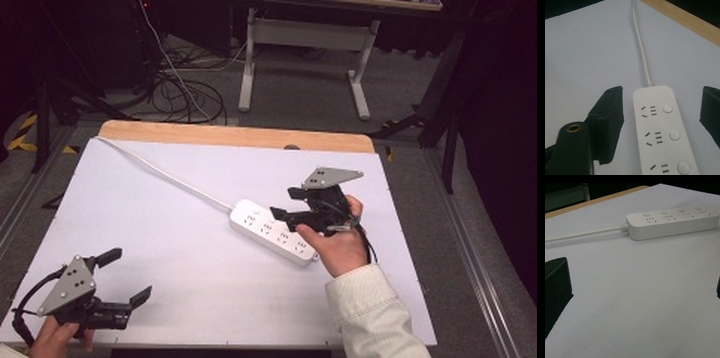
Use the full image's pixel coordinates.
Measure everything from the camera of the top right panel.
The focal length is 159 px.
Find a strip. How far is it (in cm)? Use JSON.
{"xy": [661, 138], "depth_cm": 21.2}
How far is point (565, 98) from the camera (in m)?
0.289
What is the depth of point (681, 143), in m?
0.208
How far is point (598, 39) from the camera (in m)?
0.397
